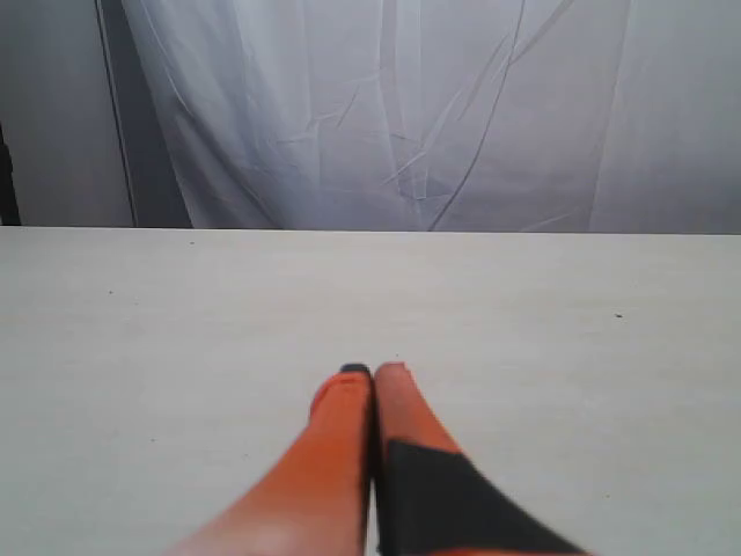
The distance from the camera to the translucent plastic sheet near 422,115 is 31.3 inches.
